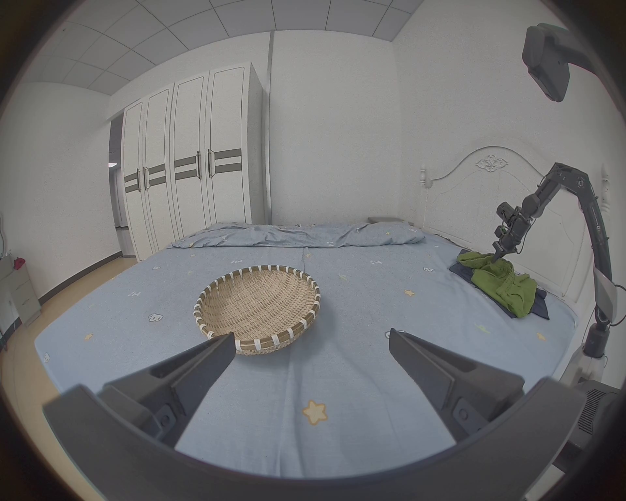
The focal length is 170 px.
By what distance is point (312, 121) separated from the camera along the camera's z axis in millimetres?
1560

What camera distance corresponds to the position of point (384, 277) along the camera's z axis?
579mm

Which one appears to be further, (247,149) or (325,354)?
(247,149)

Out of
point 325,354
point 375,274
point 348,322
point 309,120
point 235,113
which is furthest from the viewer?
point 309,120

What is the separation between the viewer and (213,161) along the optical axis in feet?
3.92

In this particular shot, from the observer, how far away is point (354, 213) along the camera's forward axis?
75.70 inches

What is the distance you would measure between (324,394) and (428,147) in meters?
1.80

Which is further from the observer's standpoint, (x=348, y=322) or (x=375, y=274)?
(x=375, y=274)

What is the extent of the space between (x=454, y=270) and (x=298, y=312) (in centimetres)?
66.7

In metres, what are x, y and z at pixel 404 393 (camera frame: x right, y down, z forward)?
(0.146, 0.227, 0.197)

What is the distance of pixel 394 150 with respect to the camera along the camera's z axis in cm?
168.9

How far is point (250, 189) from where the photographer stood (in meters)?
1.33

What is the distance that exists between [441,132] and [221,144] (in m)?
1.78

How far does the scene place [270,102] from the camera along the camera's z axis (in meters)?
1.45

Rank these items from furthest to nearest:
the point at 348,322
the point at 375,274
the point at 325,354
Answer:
the point at 375,274
the point at 348,322
the point at 325,354

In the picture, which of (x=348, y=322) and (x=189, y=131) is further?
(x=189, y=131)

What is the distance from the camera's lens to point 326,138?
5.366 ft

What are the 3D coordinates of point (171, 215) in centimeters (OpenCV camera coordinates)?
(-135.6, -34.4, 130.8)

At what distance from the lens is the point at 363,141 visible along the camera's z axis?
1.65 metres

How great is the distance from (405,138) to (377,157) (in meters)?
0.39

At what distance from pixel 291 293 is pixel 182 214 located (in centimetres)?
152.0

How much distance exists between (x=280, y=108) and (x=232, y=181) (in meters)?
1.04

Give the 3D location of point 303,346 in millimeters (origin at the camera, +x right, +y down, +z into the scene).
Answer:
(-19, 188, 306)
